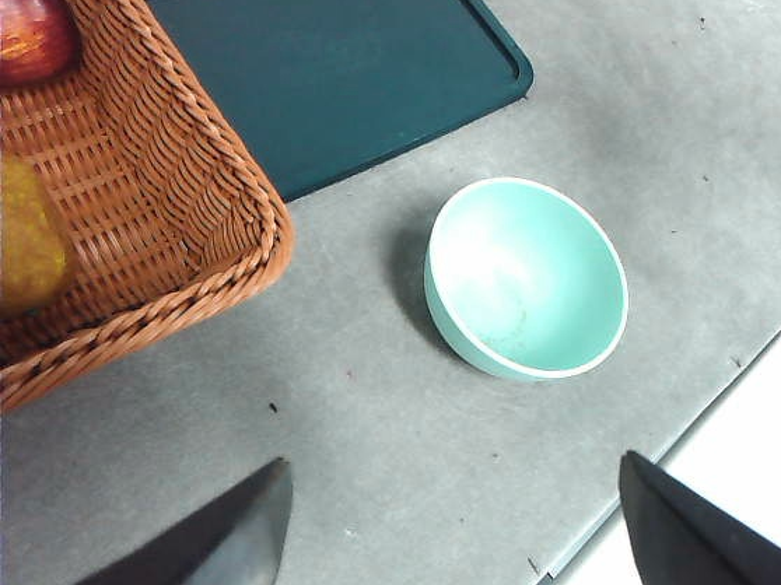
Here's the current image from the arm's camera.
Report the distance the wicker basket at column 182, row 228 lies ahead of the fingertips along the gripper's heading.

I'd say 8.3in.

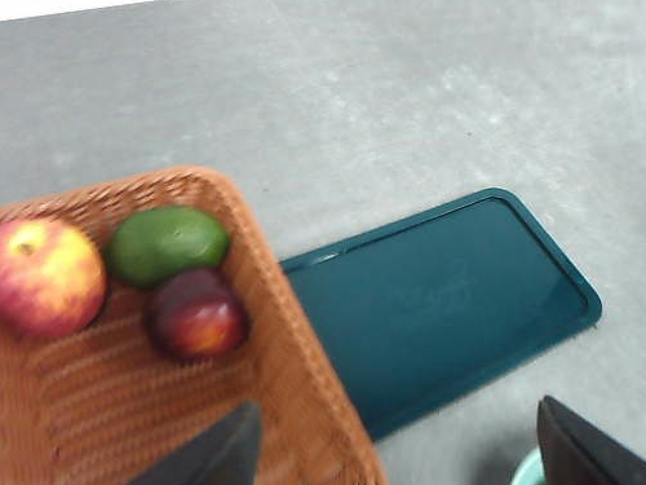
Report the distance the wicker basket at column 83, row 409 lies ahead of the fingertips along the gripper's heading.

I'd say 8.5in.

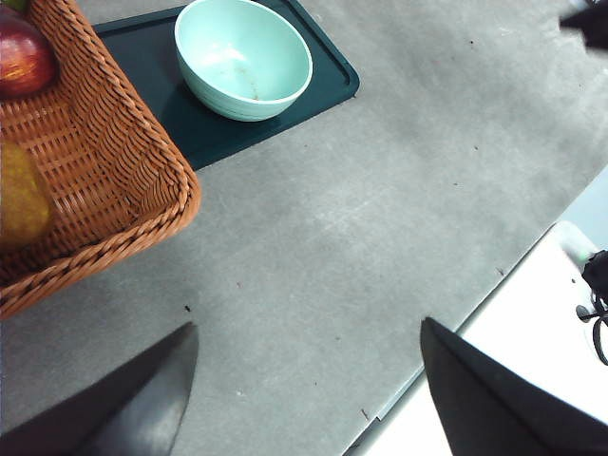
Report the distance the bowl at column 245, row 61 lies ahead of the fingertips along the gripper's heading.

I'd say 14.3in.

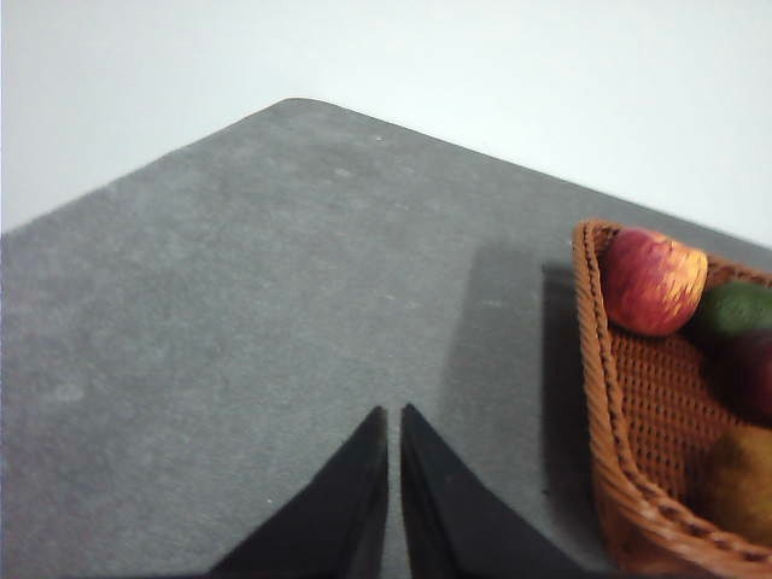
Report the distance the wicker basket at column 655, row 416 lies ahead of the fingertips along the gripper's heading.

I'd say 6.9in.

